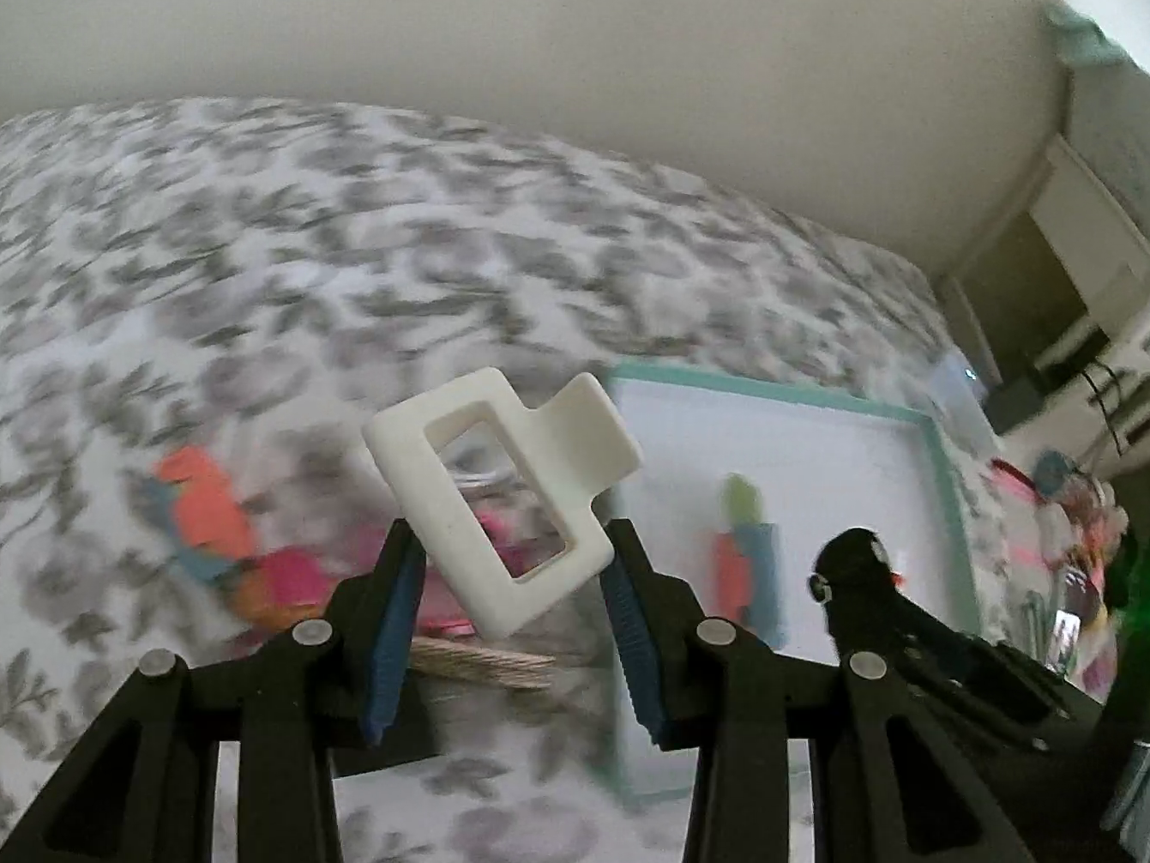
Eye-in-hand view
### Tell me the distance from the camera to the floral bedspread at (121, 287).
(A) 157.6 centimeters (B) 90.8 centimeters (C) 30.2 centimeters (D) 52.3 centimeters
C

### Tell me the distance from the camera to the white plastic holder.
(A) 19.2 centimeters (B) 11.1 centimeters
B

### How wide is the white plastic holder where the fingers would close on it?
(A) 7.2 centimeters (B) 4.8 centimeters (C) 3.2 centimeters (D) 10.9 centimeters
B

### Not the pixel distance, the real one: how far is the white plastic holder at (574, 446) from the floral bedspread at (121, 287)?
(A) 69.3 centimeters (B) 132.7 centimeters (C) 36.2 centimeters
C

